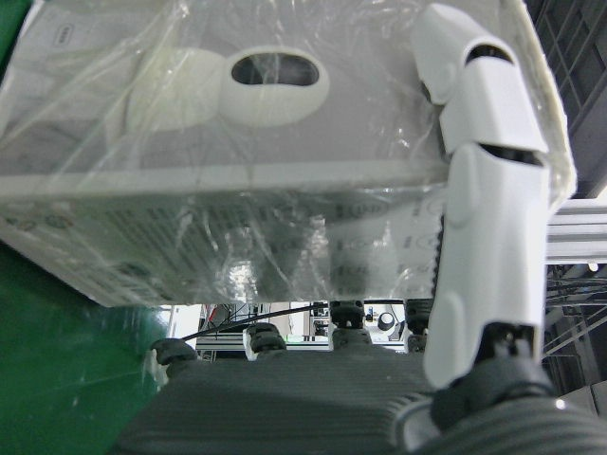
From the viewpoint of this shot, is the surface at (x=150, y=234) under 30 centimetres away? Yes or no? yes
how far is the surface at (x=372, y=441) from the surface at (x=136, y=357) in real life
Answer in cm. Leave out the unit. 17.5
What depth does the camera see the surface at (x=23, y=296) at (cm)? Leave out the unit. 14.2
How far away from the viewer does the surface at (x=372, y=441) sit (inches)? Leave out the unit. 2.9
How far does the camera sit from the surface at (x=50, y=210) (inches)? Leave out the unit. 4.2
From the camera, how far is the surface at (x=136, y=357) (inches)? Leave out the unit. 8.6
